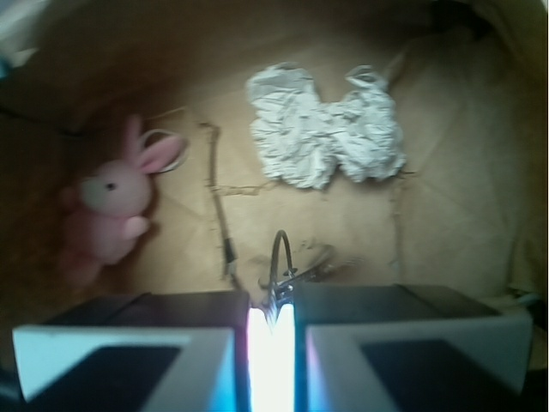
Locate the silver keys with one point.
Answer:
[287,279]

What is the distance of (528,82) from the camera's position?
120 mm

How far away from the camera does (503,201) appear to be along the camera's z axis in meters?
0.143

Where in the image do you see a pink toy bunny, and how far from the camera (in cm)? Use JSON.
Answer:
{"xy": [111, 193], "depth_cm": 15.7}

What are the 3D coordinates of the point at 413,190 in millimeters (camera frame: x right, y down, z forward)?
(86, -11, 157)

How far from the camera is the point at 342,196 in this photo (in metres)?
0.167

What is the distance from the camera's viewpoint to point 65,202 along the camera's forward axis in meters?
0.164

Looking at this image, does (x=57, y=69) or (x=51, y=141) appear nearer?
(x=57, y=69)

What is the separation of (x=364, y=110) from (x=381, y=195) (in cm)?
5.7

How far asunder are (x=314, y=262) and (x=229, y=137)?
9.2 centimetres

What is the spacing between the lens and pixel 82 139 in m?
0.184

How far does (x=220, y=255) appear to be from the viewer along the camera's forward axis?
176 mm

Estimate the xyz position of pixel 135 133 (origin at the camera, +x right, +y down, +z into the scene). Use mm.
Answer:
(-77, -47, 170)

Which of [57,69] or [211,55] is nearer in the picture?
[57,69]

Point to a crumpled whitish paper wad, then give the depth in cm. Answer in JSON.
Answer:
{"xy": [326, 137], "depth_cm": 13.7}

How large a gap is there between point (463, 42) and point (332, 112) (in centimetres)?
8.5

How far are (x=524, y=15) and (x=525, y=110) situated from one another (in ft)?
0.212

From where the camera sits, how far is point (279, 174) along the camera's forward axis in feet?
0.497

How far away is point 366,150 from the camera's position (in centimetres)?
12.3
